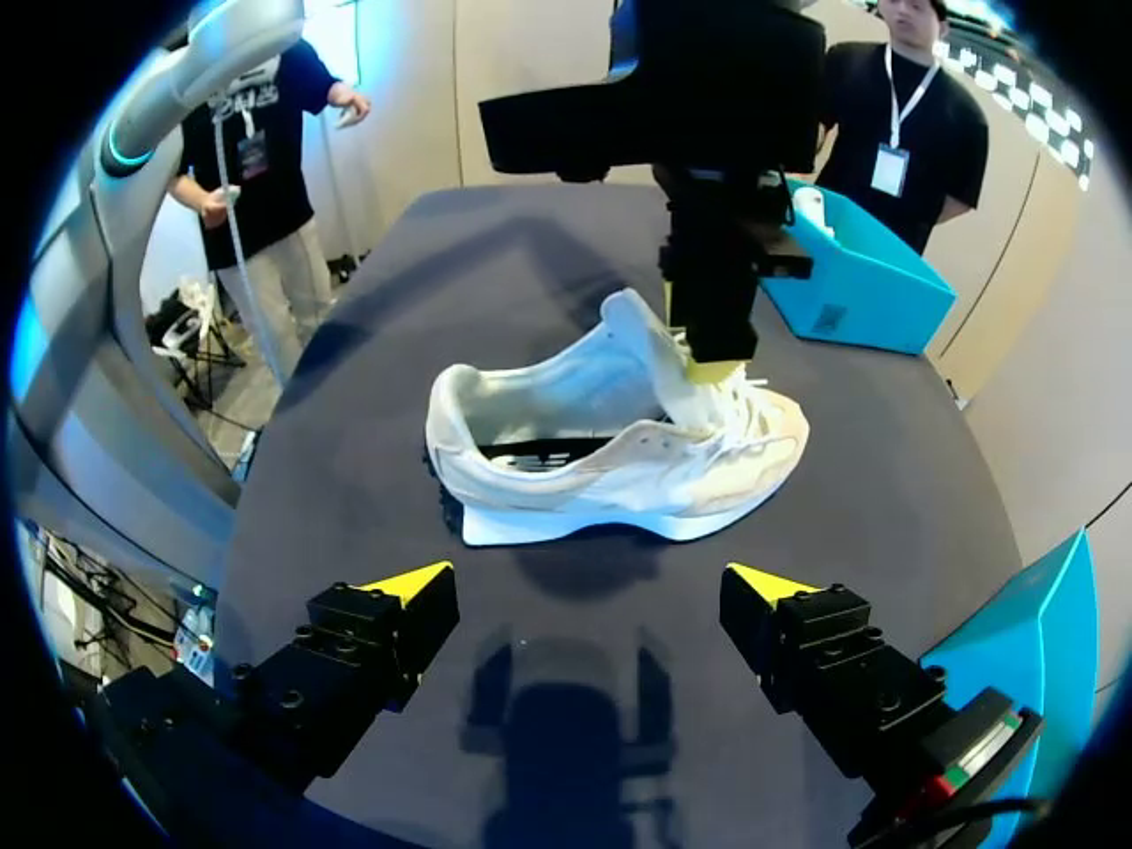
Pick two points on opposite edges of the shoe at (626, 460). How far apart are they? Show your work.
Actual size ≈ 14.1 cm
Edge pixels: (575, 344), (658, 533)
Apparent size = √((658 − 575)² + (533 − 344)²) = 206 px
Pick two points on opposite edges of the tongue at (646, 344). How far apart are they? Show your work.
Actual size ≈ 10.0 cm
Edge pixels: (610, 295), (712, 431)
Apparent size = √((712 − 610)² + (431 − 295)²) = 170 px
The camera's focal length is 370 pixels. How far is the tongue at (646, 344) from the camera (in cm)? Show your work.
Distance from the camera = focal length × actual size / apparent size = 370 × 10.0 / 170 = 21.8 cm
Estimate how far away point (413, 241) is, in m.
0.535
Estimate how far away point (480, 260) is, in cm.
48.6
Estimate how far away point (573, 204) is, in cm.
63.5
